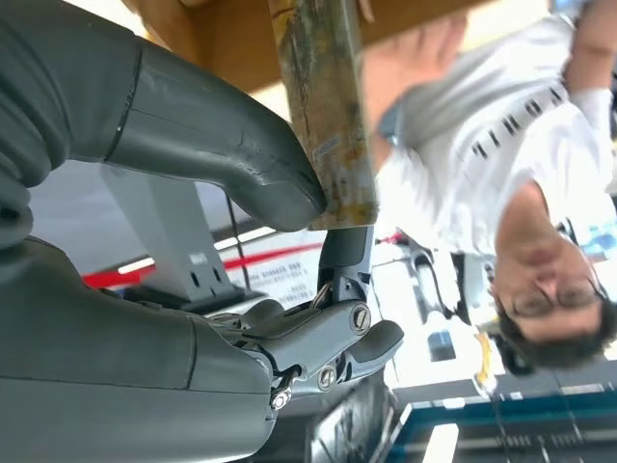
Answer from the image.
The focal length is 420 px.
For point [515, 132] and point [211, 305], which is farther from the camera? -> Point [211, 305]
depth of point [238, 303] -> 132.9 cm
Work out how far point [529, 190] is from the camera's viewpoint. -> 78.4 cm
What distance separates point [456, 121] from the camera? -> 77.3 cm
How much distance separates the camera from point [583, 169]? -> 79.2 cm
